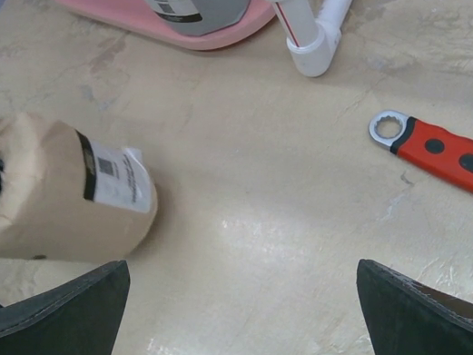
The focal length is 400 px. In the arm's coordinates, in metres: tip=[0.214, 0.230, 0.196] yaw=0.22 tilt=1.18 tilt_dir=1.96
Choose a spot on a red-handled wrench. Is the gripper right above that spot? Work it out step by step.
Red-handled wrench: at (443, 152)
Spot straight below the gripper: (333, 302)
Error right in the picture: about 0.097 m
Error up in the picture: about 0.101 m
Picture right, in the arm's axes = (cos(yaw), sin(yaw)) = (cos(0.22), sin(0.22)) = (0.976, 0.218)
Picture up, in the arm's axes = (-sin(yaw), cos(yaw)) = (-0.218, 0.976)
Move = error right * picture right + error up * picture up = 0.097 * (0.976, 0.218) + 0.101 * (-0.218, 0.976) = (0.073, 0.120) m
Target = tip + move = (0.214, 0.230) + (0.073, 0.120) = (0.287, 0.350) m
Distance to move = sqrt(0.073^2 + 0.120^2) = 0.140 m
Lined up (within 0.02 m)? 0.140 >= 0.02, so no
